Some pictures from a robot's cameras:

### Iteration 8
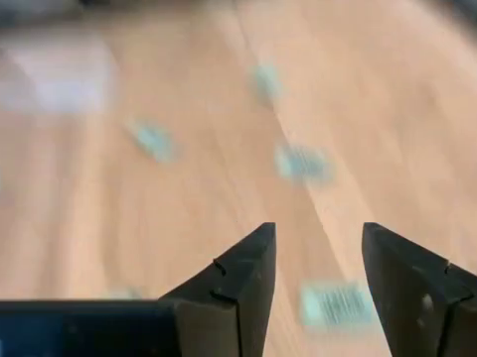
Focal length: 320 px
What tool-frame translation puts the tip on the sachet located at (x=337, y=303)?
1.1 inches right, 4.6 inches down, 3.8 inches forward

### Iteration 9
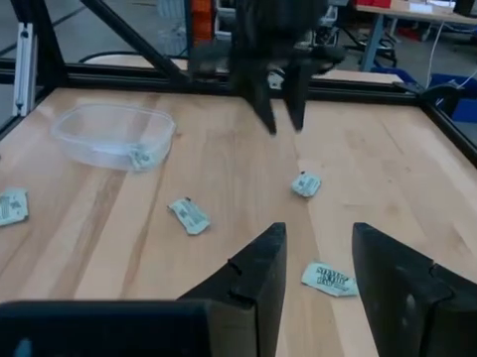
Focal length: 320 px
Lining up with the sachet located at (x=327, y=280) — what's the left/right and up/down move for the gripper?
1.2 inches right, 6.0 inches down
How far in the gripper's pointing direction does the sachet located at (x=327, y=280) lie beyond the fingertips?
around 6.8 inches
